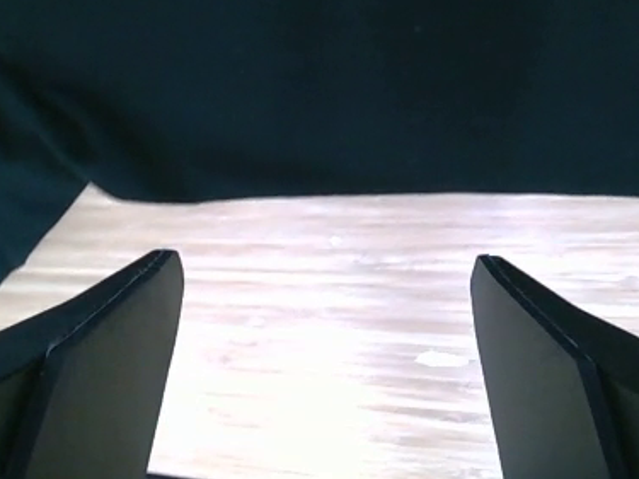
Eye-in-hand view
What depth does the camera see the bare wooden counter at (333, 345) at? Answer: 0.26 meters
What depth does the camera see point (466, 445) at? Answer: 0.27 meters
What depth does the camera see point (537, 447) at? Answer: 0.10 meters
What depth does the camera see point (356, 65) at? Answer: 0.19 meters
